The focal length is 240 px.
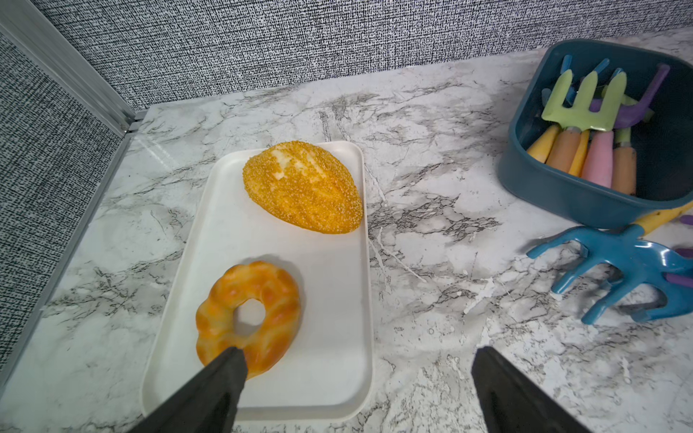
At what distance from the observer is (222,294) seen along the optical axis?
242mm

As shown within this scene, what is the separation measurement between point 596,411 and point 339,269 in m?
0.24

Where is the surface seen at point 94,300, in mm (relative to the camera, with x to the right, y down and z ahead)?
(-302, 87, 281)

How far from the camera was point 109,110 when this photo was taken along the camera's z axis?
1.457 ft

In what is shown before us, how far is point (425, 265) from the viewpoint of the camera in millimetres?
264

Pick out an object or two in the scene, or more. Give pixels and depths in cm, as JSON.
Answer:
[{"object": "tray", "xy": [318, 337], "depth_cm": 23.8}]

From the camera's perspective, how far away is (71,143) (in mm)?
395

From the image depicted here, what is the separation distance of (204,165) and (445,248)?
0.36m

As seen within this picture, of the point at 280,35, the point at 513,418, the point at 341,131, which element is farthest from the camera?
the point at 280,35

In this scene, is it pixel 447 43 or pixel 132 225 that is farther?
pixel 447 43

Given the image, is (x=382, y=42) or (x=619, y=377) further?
(x=382, y=42)

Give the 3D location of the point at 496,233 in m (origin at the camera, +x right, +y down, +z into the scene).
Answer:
(0.161, 0.014, 0.275)

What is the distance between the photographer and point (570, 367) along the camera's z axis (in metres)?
0.21

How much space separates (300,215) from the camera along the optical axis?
0.889ft

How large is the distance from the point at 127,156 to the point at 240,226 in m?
0.26

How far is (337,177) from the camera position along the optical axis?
0.890 feet

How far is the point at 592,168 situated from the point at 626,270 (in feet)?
0.32

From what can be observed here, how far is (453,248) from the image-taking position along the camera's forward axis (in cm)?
27.1
